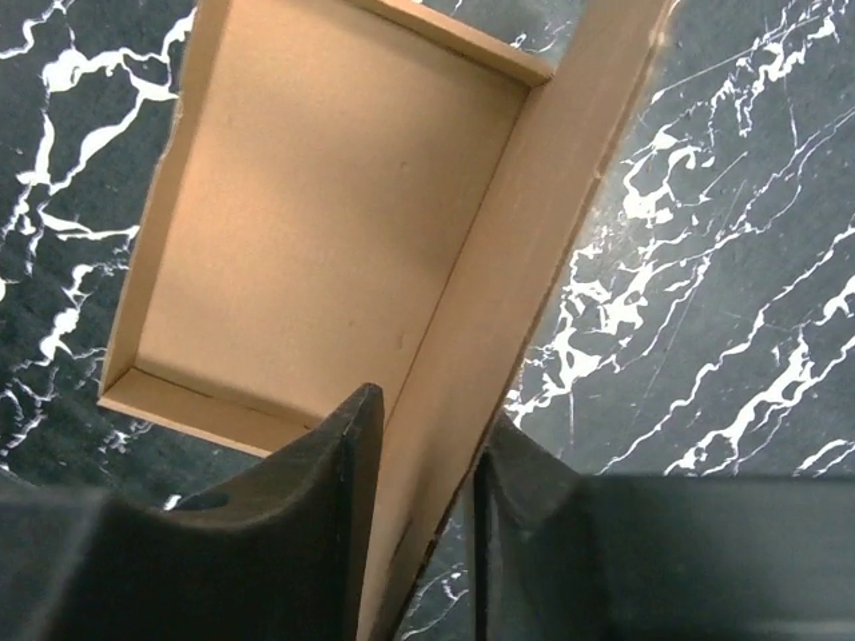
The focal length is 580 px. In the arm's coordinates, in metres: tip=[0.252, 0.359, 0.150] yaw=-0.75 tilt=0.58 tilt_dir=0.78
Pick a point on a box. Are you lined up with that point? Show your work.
Box: pixel (386, 159)
Going straight down, the gripper lands at: (420, 283)
Offset right in the picture ≈ -0.014 m
Offset up in the picture ≈ 0.057 m
Picture right, in the arm's axes = (cos(yaw), sin(yaw)) = (cos(-0.75), sin(-0.75)) = (0.732, -0.682)
Picture up, in the arm's axes = (-sin(yaw), cos(yaw)) = (0.682, 0.732)
Move = offset right * picture right + offset up * picture up = -0.014 * (0.732, -0.682) + 0.057 * (0.682, 0.732) = (0.029, 0.051) m
New position = tip + move = (0.252, 0.359) + (0.029, 0.051) = (0.281, 0.410) m
Distance to move = sqrt(0.029^2 + 0.051^2) = 0.059 m
Lined up (within 0.02 m)? 0.059 >= 0.02, so no
